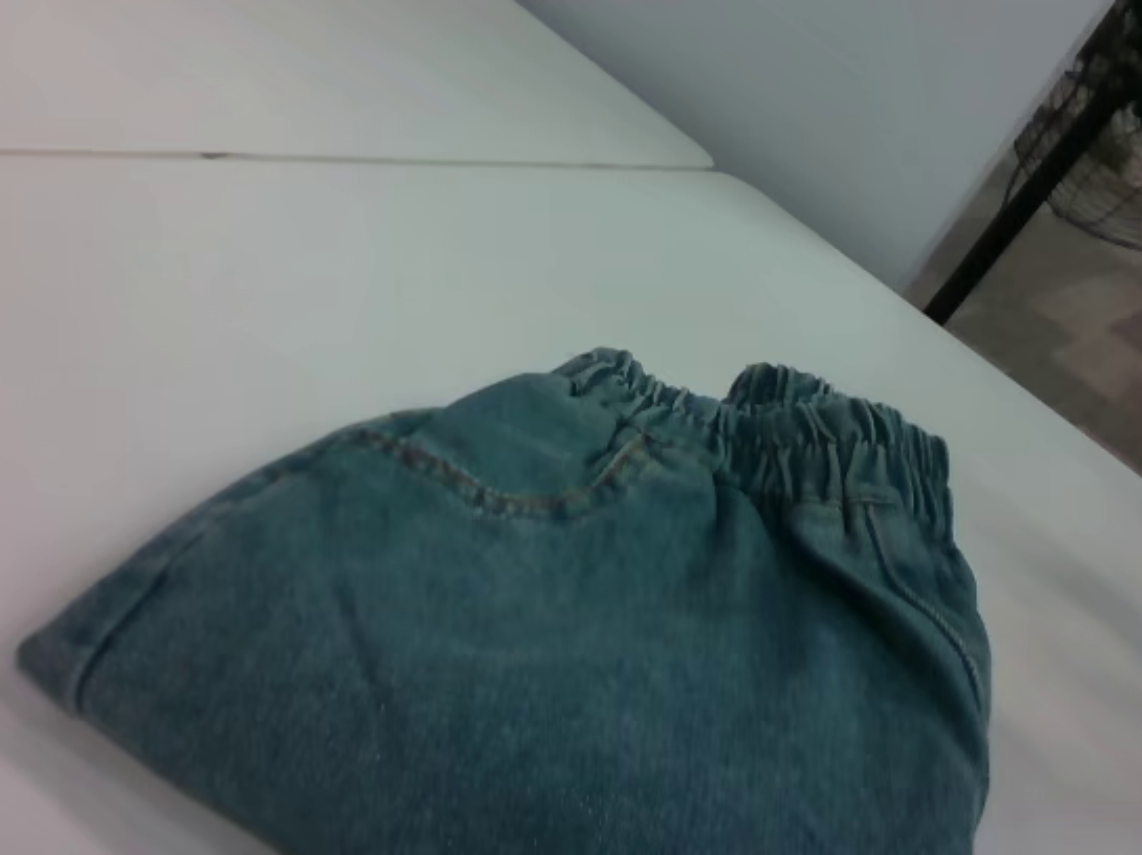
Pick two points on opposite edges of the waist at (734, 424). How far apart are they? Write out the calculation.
True size ≈ 12.4 cm
Opposite edges: (575, 393), (947, 467)
Apparent size = sqrt((947 - 575)^2 + (467 - 393)^2) = 379 px
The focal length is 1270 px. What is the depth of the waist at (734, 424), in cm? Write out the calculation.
Depth = focal length * true size / apparent size = 1270 * 12.4 / 379 = 41.6 cm
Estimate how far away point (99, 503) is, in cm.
32.4
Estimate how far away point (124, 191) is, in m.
0.456
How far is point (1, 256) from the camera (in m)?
0.388
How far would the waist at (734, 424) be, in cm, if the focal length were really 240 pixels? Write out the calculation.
Depth = focal length * true size / apparent size = 240 * 12.4 / 379 = 7.9 cm
